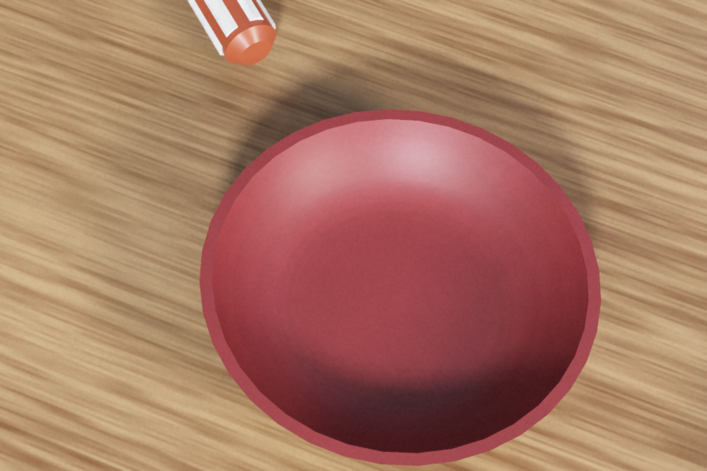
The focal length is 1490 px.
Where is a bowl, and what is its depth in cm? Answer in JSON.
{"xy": [400, 287], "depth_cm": 37.0}
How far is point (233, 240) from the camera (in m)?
0.361
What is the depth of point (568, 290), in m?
0.361
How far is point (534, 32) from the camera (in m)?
0.417
